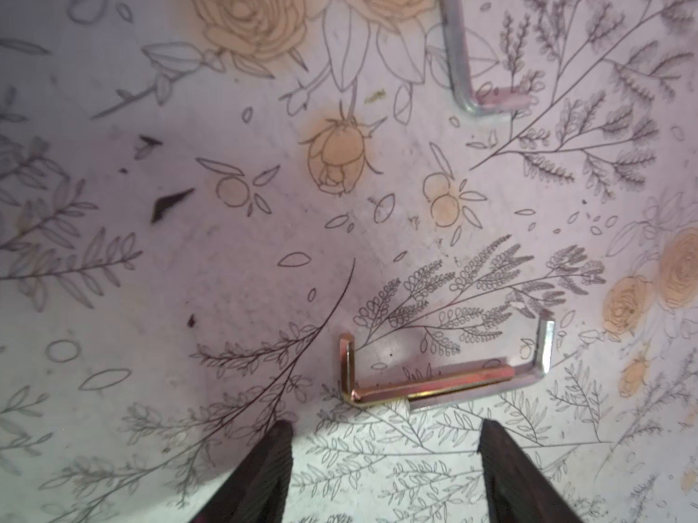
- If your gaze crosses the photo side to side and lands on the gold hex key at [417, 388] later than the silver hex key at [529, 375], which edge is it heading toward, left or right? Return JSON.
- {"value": "left"}
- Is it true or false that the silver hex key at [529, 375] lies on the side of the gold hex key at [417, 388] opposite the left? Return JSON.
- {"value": "true"}
